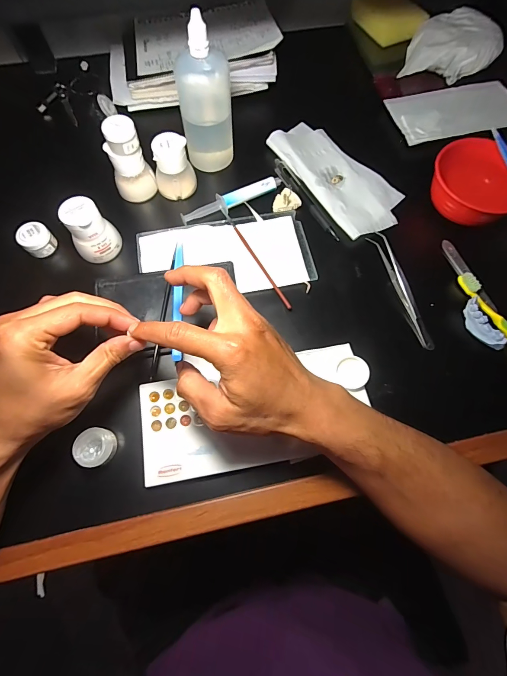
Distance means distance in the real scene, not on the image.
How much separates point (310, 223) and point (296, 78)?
29.9 centimetres

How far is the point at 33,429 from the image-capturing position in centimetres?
23.3

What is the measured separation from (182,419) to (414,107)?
1.742 ft

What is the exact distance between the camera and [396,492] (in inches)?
9.72

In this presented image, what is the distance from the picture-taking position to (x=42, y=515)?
1.014ft

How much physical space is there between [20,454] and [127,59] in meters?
0.536

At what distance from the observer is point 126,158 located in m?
0.354

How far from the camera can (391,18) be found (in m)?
0.512

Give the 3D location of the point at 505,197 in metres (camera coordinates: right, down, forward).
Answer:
(0.291, -0.163, 0.370)

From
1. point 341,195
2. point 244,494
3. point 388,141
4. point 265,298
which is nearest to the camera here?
point 244,494

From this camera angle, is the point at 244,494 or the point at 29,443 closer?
the point at 29,443

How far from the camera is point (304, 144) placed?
1.436 ft

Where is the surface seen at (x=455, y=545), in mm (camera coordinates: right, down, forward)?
(147, 151, 244)

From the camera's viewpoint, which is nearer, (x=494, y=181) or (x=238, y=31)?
(x=494, y=181)

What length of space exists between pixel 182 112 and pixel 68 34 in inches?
11.48

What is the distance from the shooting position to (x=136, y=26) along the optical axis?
470 mm

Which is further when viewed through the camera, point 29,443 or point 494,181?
point 494,181

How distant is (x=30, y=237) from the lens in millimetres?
355

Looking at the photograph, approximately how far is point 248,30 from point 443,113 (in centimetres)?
30.9

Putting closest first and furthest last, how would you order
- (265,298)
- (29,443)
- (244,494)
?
(29,443)
(244,494)
(265,298)

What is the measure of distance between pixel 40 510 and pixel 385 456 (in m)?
0.315

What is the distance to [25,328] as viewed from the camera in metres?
0.216

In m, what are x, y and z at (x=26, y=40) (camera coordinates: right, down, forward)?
(-0.334, -0.438, 0.450)
